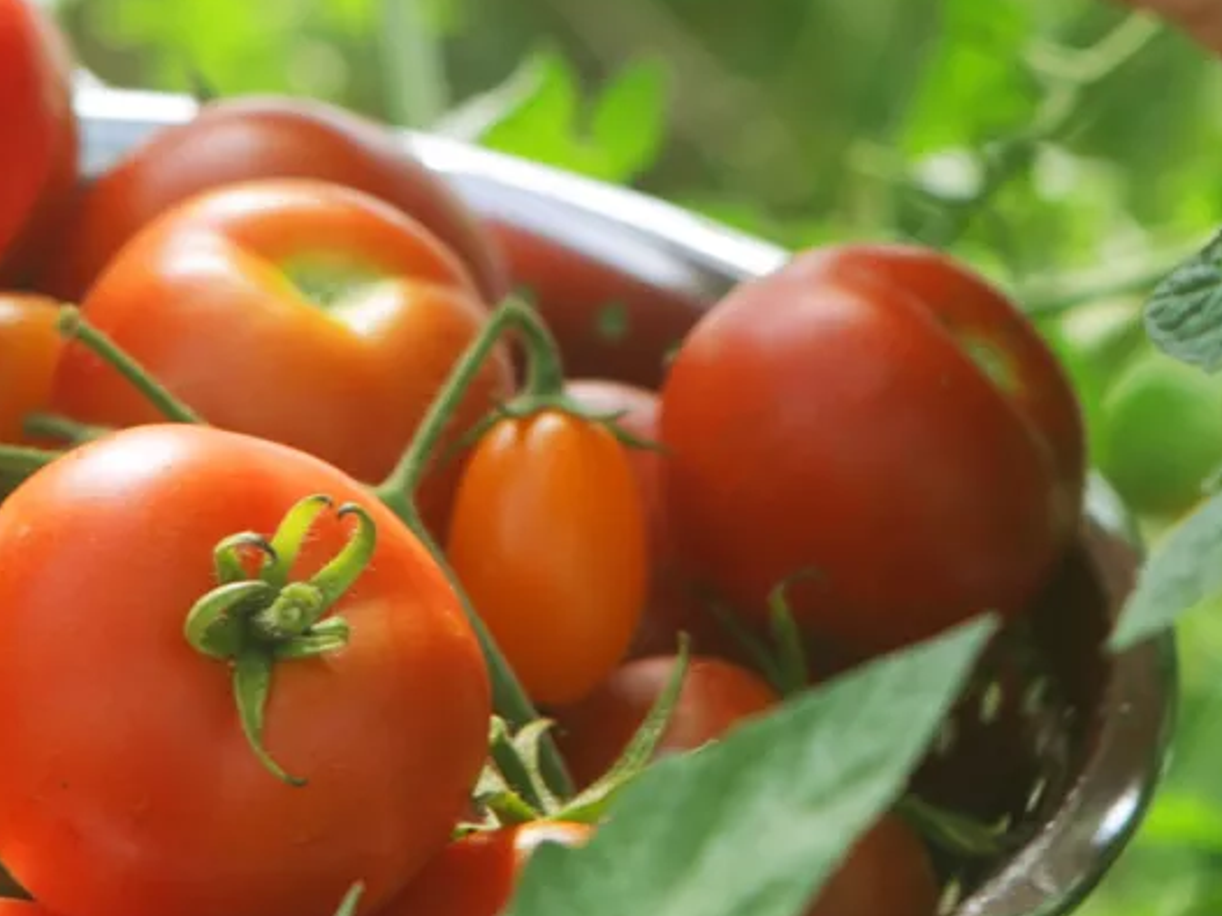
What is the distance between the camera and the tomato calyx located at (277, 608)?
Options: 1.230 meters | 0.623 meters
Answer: 0.623 meters
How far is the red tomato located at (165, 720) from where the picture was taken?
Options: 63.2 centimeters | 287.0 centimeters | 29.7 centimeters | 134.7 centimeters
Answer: 63.2 centimeters
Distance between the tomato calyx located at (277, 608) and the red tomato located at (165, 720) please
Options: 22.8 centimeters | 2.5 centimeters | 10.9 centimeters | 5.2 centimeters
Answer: 2.5 centimeters
